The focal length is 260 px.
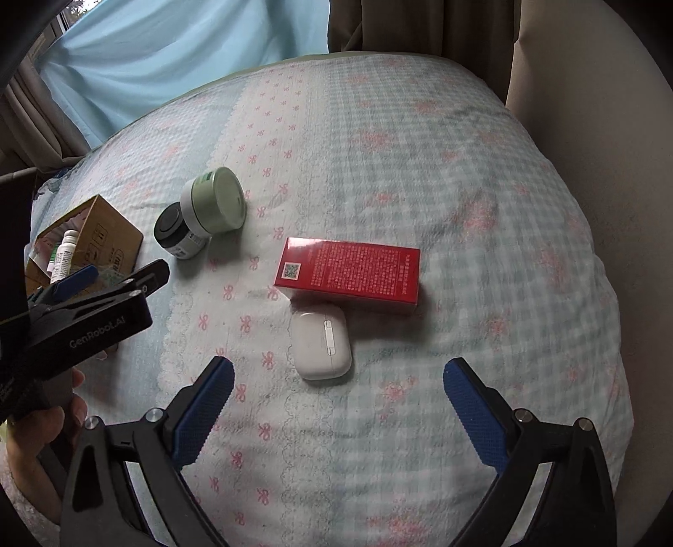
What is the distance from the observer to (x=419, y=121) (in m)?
0.287

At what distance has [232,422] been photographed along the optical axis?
0.189 m

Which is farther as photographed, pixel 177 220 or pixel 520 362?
pixel 177 220

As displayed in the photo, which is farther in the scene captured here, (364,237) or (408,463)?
(364,237)

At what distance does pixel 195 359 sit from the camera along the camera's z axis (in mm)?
214

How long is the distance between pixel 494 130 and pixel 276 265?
0.360 meters

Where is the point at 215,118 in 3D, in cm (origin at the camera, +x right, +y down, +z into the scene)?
(-23.0, -32.0, 36.7)

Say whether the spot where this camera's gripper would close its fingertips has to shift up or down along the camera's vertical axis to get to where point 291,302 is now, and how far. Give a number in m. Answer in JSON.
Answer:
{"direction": "up", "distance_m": 0.024}

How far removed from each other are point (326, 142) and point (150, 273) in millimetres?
256

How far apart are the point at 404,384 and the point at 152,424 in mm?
168

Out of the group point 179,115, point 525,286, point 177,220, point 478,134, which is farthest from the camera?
point 179,115

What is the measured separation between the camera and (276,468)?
169 millimetres

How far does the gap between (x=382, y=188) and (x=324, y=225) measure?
0.239 feet

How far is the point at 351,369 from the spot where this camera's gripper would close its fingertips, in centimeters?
7.0

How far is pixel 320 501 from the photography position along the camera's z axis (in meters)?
0.152

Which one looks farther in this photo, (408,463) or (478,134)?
(478,134)

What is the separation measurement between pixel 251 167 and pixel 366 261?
21.7 centimetres

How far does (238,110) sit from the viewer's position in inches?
14.25

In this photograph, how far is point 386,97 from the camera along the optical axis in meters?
0.317

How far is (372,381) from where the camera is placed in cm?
18.8

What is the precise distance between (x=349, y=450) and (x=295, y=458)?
0.044m

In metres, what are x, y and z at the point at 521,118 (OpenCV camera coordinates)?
(0.481, -0.445, 0.431)

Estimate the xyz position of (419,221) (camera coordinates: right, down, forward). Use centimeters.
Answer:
(7.8, -6.3, 23.0)

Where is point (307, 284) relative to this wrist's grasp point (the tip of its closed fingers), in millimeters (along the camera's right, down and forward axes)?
(-23, -39, 57)

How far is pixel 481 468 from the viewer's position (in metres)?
0.143

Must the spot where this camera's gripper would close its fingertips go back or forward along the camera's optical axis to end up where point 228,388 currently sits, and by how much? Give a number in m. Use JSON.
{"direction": "back", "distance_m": 0.022}

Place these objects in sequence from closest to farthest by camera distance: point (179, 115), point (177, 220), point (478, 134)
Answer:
point (177, 220) → point (478, 134) → point (179, 115)
